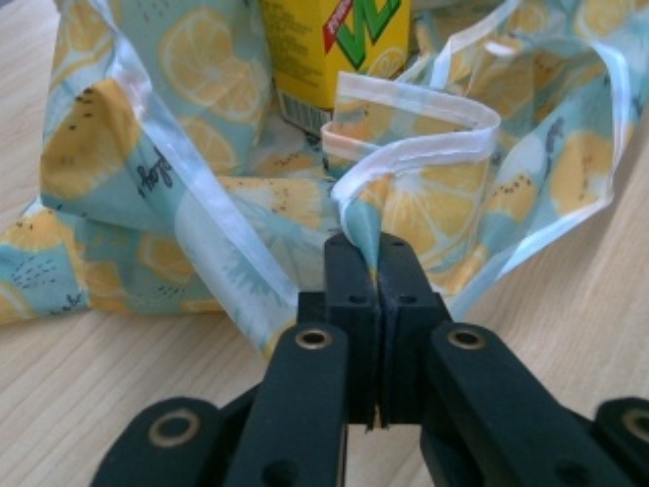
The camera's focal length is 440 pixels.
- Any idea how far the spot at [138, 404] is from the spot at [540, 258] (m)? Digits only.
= 0.174
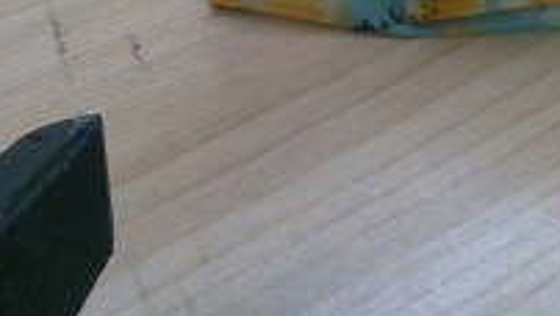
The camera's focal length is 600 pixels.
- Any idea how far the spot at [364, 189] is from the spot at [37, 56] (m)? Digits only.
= 0.110
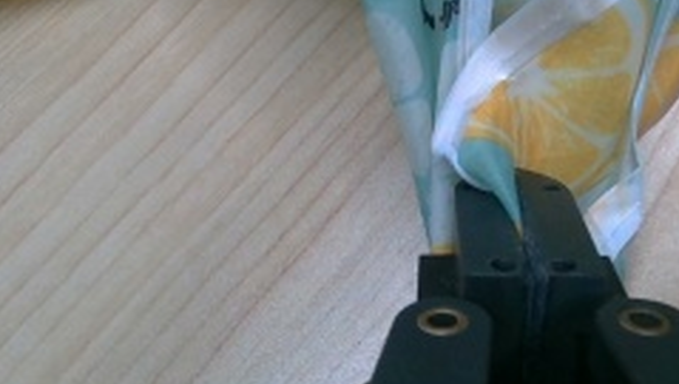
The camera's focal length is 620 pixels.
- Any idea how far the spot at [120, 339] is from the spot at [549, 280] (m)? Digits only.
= 0.090
